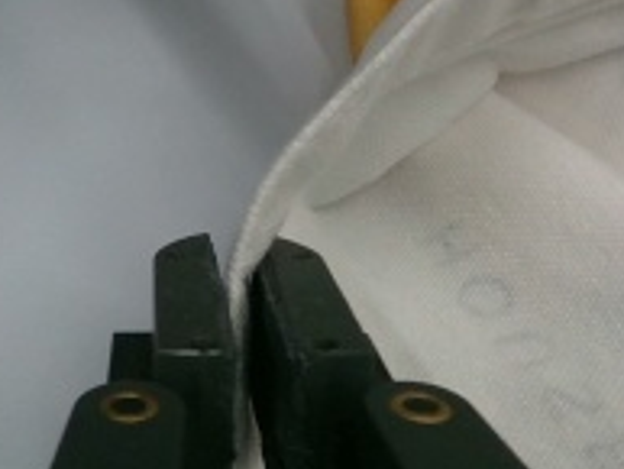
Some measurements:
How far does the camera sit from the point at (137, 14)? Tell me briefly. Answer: The distance from the camera to the point at (137, 14) is 0.155 metres.
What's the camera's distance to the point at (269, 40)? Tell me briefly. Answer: The point at (269, 40) is at a depth of 0.161 metres.
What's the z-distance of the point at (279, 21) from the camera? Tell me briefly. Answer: The point at (279, 21) appears at a camera distance of 0.164 metres.
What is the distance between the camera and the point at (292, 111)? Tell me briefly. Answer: Relative to the camera, the point at (292, 111) sits at a depth of 0.155 metres.
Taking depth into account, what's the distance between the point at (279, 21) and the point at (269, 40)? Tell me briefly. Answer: The 3D distance between the point at (279, 21) and the point at (269, 40) comes to 0.006 metres.
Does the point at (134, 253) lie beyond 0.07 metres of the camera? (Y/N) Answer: Y
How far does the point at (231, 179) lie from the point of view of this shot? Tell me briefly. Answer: The depth of the point at (231, 179) is 0.144 metres.
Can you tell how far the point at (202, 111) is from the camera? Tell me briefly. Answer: Seen from the camera, the point at (202, 111) lies at a depth of 0.149 metres.
